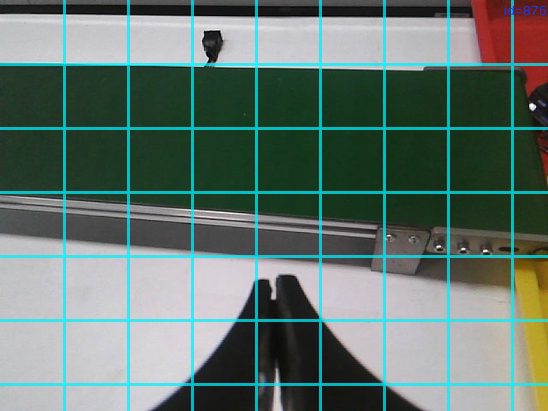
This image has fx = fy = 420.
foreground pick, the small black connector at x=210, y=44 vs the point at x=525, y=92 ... point at x=525, y=92
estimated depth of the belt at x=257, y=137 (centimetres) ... 33.2
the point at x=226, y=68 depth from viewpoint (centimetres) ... 37.9
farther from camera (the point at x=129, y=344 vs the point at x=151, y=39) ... point at x=151, y=39
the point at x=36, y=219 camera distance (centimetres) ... 37.8
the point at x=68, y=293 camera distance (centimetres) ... 35.5
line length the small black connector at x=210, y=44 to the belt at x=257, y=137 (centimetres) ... 20.8
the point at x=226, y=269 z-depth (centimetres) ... 35.0
